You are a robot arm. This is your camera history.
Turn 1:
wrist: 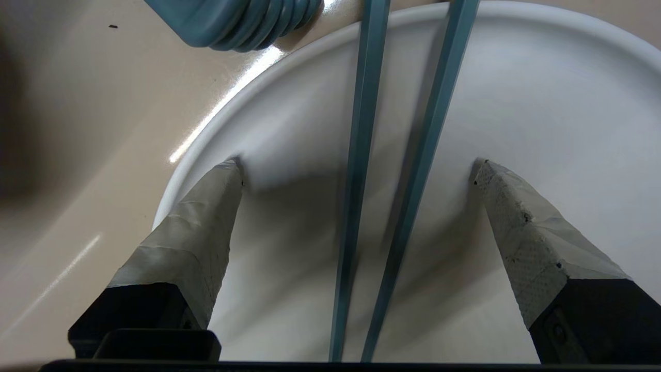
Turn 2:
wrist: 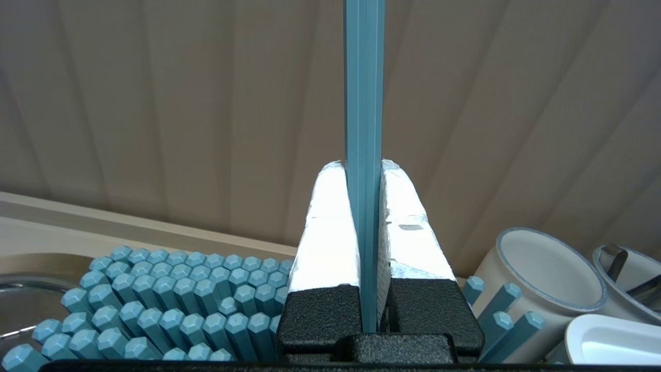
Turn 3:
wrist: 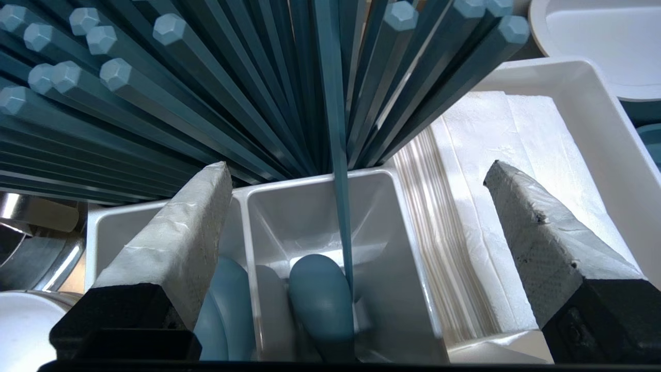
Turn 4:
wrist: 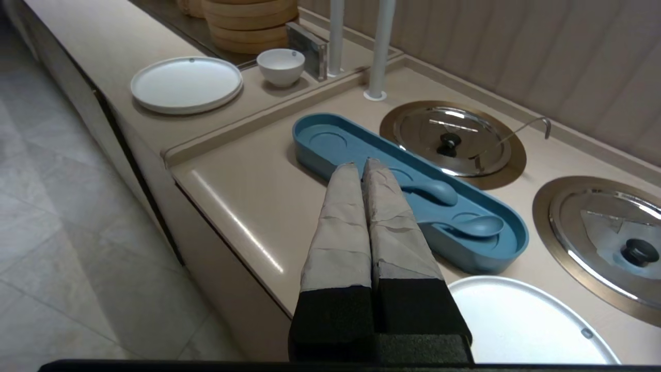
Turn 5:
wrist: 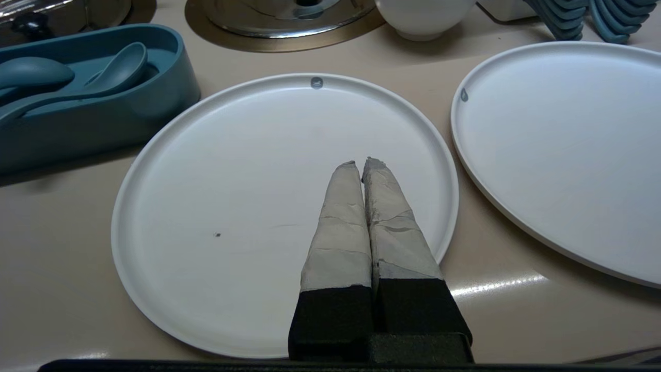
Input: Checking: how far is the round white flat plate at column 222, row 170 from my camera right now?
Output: About 27 cm.
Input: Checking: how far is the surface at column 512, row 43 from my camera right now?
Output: About 34 cm.
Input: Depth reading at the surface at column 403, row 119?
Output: About 28 cm.
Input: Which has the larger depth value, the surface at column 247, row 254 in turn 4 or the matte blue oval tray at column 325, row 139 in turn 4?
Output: The matte blue oval tray at column 325, row 139 in turn 4.
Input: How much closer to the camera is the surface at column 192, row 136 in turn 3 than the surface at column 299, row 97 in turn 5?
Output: 19 cm.
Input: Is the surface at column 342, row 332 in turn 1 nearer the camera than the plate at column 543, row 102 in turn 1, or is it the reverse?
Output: The plate at column 543, row 102 in turn 1.
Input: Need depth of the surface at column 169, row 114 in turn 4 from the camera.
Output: About 69 cm.
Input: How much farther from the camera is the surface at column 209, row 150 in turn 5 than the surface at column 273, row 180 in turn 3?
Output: 11 cm.
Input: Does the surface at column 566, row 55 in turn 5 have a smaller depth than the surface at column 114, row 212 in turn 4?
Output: Yes.
